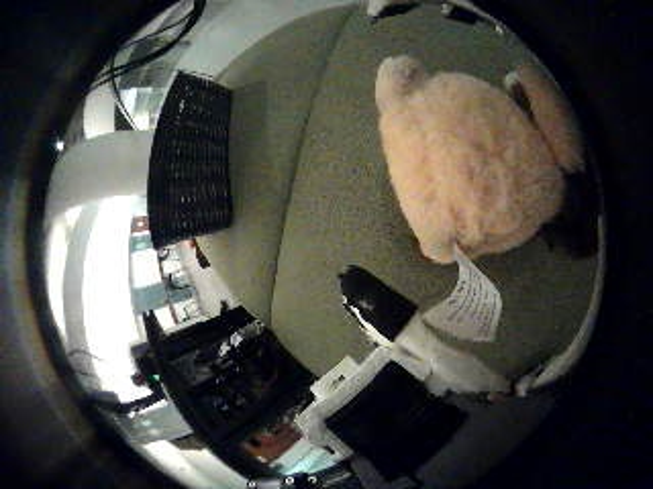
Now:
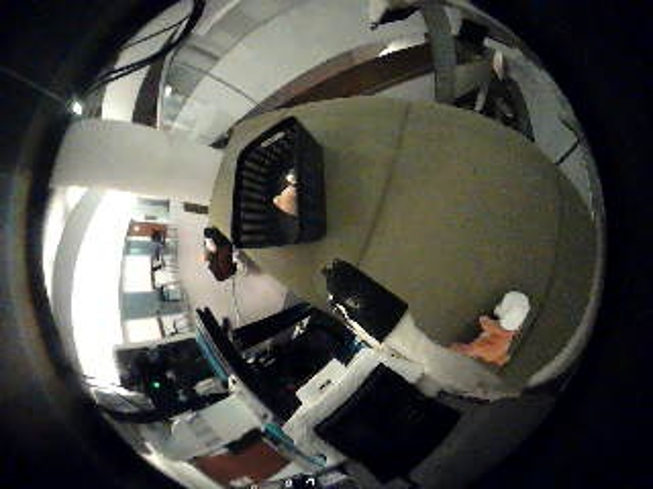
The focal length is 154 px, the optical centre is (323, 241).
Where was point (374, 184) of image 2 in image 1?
[287, 113]
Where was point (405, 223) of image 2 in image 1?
[343, 179]
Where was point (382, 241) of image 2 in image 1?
[302, 225]
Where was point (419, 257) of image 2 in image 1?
[379, 266]
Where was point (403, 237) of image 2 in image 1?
[340, 215]
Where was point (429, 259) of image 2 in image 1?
[405, 273]
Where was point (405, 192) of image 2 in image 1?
[341, 110]
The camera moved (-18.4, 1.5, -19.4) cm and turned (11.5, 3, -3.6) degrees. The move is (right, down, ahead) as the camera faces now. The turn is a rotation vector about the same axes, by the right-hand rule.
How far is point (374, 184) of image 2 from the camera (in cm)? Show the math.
In image 1: (287, 113)
Lens distortion: too large to triangulate
Depth ≈ 38.7 cm
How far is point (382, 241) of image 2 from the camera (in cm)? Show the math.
In image 1: (302, 225)
Lens distortion: small
With the camera's turn undone = (302, 225) rotated by (-11.5, -3, 3.6) degrees = (294, 254)
Shift in x = 294 − 382 = -88 px
Pixels from centre = 294 − 323 = -29 px
Depth = (focal length × move right − pixels from centre × move ahead) ÷ shift = (154 × (-18.4) − (-29) × (-19.4)) ÷ (-88) = (-2833.6 − 562.6) ÷ (-88) = -3396.2 ÷ (-88) = 38.6 cm
